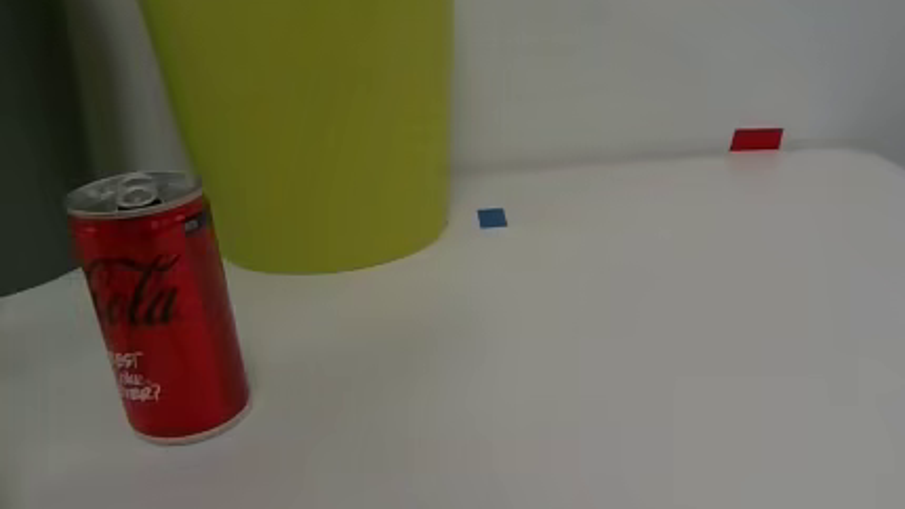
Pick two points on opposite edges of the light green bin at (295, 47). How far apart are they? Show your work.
Physical span ≈ 17.2 cm
Edge pixels: (156, 56), (453, 56)
Span in the image = 453 - 156 = 297 px
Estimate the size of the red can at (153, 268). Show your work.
Physical span ≈ 11.2 cm
Edge pixels: (130, 176), (195, 437)
Span in the image = √((195 - 130)² + (437 - 176)²) = 269 px
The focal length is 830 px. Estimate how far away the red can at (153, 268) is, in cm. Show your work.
Depth = focal length × physical span / span in the image = 830 × 11.2 / 269 = 34.6 cm
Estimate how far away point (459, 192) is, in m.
0.632
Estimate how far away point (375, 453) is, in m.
0.341
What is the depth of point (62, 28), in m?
0.506
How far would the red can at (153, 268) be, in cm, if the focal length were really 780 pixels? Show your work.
Depth = focal length × physical span / span in the image = 780 × 11.2 / 269 = 32.5 cm
